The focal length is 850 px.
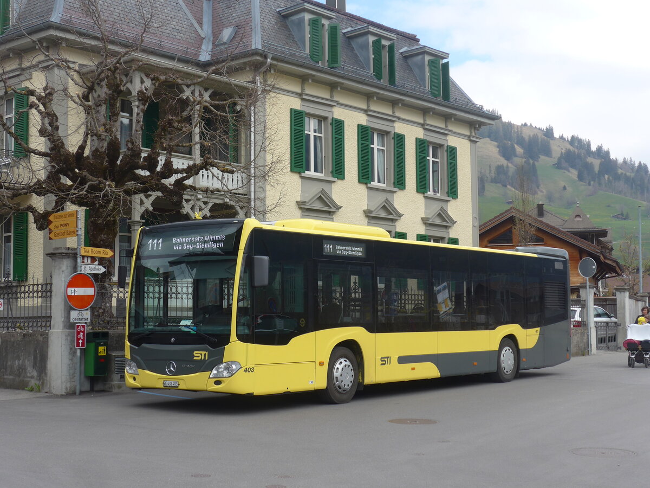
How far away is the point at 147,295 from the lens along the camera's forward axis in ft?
43.1

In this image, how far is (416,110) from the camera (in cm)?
3158

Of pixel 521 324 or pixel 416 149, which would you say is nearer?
pixel 521 324

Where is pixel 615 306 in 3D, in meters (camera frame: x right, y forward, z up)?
(12.56, 36.69, -2.69)

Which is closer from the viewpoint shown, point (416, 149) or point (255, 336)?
point (255, 336)

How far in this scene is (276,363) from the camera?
41.8 ft

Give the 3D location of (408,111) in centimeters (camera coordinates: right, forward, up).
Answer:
(308, 3122, 486)

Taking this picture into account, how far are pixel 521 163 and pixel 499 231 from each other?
6.18 m

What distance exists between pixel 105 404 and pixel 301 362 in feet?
11.5

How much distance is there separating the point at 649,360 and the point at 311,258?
12754 millimetres

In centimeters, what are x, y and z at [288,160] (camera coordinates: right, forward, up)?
(-112, 2598, 255)

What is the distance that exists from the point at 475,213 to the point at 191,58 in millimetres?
14578

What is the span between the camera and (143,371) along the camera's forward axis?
12.9 m

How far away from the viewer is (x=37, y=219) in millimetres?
17062

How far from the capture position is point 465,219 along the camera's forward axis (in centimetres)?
3378

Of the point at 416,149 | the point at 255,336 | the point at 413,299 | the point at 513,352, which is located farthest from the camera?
the point at 416,149

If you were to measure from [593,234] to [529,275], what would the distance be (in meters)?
47.0

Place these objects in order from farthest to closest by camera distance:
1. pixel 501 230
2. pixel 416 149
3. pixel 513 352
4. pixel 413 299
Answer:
pixel 501 230, pixel 416 149, pixel 513 352, pixel 413 299

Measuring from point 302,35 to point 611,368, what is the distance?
14.2 m

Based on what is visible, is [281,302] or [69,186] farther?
[69,186]

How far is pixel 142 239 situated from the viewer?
1354 centimetres

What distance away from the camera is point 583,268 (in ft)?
89.1

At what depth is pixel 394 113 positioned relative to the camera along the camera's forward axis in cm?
3048
